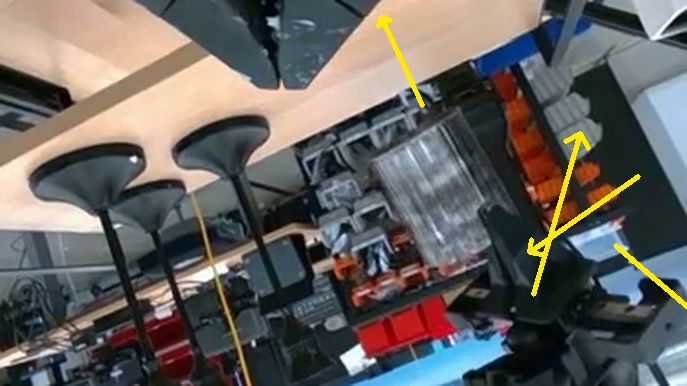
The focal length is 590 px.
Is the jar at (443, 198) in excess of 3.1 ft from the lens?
no
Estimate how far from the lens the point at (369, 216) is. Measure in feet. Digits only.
8.6
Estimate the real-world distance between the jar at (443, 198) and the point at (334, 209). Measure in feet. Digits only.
7.4
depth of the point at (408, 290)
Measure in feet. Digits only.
8.4
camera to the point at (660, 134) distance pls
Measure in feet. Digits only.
14.6
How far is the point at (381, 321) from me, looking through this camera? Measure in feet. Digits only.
8.4
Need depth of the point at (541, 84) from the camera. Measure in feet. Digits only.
10.0
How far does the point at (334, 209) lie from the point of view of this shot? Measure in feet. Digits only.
8.7
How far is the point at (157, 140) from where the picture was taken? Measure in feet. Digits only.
1.2
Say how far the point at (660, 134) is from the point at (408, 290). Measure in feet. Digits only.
9.9
